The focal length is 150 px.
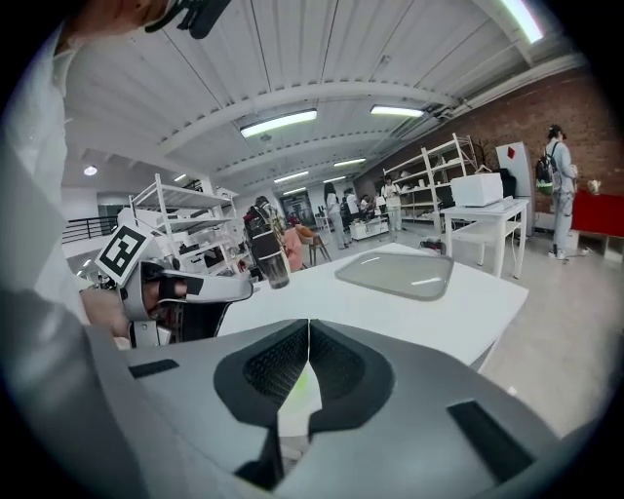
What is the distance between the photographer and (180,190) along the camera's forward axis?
1.483 meters

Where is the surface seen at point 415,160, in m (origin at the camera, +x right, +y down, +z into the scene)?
(2.781, -2.288, 3.161)

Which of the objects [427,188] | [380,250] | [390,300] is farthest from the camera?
[427,188]

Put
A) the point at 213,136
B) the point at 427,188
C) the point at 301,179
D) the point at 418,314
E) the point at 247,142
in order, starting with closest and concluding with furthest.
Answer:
the point at 418,314, the point at 213,136, the point at 247,142, the point at 427,188, the point at 301,179

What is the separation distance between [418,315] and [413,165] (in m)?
5.035

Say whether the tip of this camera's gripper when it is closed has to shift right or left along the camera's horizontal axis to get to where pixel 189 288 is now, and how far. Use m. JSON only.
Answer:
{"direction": "left", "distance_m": 0.122}

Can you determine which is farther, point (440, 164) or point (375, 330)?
point (440, 164)

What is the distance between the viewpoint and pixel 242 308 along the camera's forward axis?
1.567 ft

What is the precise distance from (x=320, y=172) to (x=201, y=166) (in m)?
3.683

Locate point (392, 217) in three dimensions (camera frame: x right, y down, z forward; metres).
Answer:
(2.058, -0.712, 3.486)

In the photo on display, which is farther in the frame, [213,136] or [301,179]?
[301,179]

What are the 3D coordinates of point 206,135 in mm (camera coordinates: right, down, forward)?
(-1819, -1891, 1871)

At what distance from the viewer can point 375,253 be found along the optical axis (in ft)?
2.046

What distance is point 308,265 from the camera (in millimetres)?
3067

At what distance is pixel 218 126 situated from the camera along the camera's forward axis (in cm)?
178.2

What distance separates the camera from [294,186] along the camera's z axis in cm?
499.9

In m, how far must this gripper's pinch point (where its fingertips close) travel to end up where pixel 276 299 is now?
0.418

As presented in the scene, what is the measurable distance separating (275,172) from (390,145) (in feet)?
13.259

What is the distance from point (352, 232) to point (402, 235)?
4.202 ft

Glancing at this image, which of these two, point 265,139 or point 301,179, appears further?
point 301,179

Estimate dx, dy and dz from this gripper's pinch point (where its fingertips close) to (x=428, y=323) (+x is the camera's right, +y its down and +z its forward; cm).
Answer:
(23.0, 9.5, 11.4)

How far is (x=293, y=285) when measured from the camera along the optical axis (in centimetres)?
56.3

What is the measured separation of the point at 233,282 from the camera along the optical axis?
6.05 inches

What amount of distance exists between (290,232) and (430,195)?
3686 mm

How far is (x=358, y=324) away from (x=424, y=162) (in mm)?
4814

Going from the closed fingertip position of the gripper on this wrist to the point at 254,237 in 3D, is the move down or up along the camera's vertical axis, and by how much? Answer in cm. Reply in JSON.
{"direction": "up", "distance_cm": 8.3}

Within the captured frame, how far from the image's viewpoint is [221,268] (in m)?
2.079
